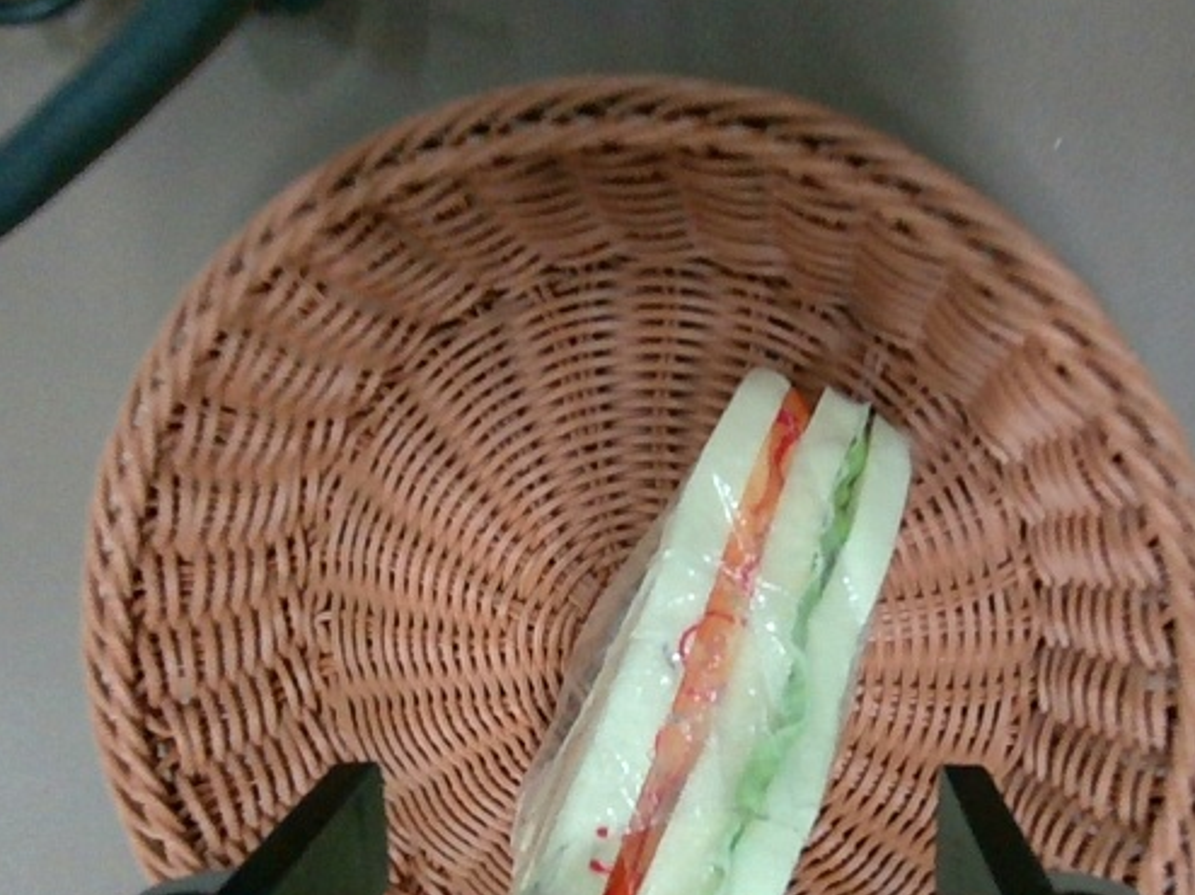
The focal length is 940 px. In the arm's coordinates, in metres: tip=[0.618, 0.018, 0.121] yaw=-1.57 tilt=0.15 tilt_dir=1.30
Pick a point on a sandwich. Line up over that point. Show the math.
Sandwich: at (722, 731)
Spot straight below the gripper: (687, 740)
Gap right in the image ≈ 0.006 m
Gap up in the image ≈ 0.000 m
Image right, in the arm's axes = (cos(yaw), sin(yaw)) = (cos(-1.57), sin(-1.57)) = (0.001, -1.000)
Image up, in the arm's axes = (-sin(yaw), cos(yaw)) = (1.000, 0.001)
Move = gap right · image right + gap up · image up = 0.006 · (0.001, -1.000) + 0.000 · (1.000, 0.001) = (0.000, -0.006) m
Target = tip + move = (0.618, 0.018) + (0.000, -0.006) = (0.618, 0.012) m
Length of the move = √(0.000² + (-0.006)²) = 0.006 m
Lined up before the move (within 0.02 m)? 0.006 < 0.02, so yes
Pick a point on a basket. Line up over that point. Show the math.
Basket: at (325, 489)
Spot straight below the gripper: (687, 740)
Gap right in the image ≈ -0.129 m
Gap up in the image ≈ 0.035 m
Image right, in the arm's axes = (cos(yaw), sin(yaw)) = (cos(-1.57), sin(-1.57)) = (0.001, -1.000)
Image up, in the arm's axes = (-sin(yaw), cos(yaw)) = (1.000, 0.001)
Move = gap right · image right + gap up · image up = -0.129 · (0.001, -1.000) + 0.035 · (1.000, 0.001) = (0.035, 0.129) m
Target = tip + move = (0.618, 0.018) + (0.035, 0.129) = (0.653, 0.147) m
Length of the move = √(0.035² + 0.129²) = 0.134 m
Lined up before the move (within 0.02 m)? 0.134 ≥ 0.02, so no
